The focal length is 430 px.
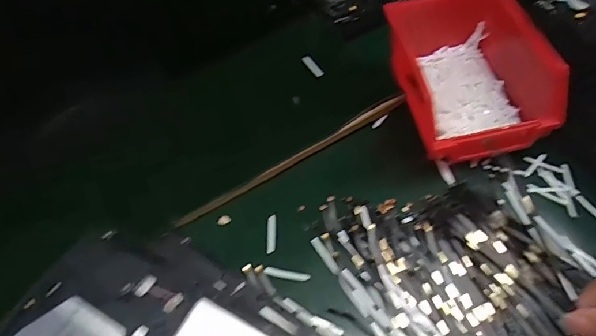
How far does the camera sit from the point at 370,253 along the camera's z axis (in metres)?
0.31

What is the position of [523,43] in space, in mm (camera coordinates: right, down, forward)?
(182, -101, 345)

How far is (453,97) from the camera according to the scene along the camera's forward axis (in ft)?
1.28

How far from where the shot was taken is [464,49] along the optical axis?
16.68 inches

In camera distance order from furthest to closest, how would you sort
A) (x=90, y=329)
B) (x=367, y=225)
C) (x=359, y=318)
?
(x=367, y=225)
(x=359, y=318)
(x=90, y=329)

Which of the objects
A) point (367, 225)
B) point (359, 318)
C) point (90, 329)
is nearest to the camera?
point (90, 329)

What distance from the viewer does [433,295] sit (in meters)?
0.30

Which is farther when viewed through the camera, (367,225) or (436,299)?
(367,225)

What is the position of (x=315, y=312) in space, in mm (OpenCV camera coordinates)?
(12, 98, 291)

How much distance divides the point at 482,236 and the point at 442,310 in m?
0.07

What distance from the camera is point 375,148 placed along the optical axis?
38.0 centimetres

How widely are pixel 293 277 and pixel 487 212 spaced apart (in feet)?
0.54

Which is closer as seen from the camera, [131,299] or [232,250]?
[131,299]

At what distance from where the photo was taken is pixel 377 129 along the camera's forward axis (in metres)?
0.39

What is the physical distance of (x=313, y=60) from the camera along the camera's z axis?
0.43 m

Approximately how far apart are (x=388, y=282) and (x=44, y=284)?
0.692 ft

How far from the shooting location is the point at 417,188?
0.35 m

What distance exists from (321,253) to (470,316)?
10.9 centimetres

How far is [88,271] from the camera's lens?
193 mm

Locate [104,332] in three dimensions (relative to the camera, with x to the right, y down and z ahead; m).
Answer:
(-0.082, 0.069, 0.179)

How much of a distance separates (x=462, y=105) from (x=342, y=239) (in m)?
0.17

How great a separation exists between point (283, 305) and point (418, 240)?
11.1cm

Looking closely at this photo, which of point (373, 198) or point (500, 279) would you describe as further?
point (373, 198)
